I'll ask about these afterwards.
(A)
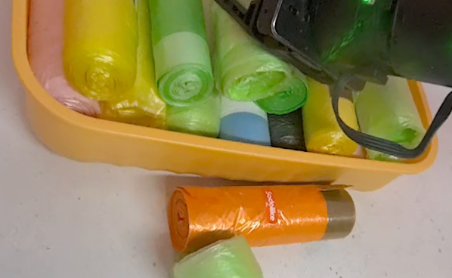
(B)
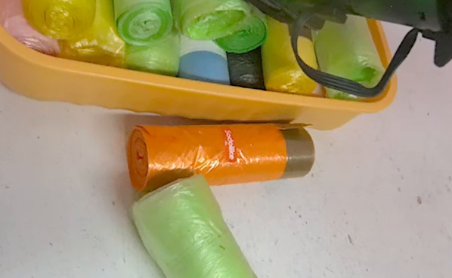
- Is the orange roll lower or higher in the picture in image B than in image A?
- Higher
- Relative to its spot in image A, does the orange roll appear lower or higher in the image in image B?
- Higher
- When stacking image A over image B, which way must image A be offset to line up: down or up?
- Up
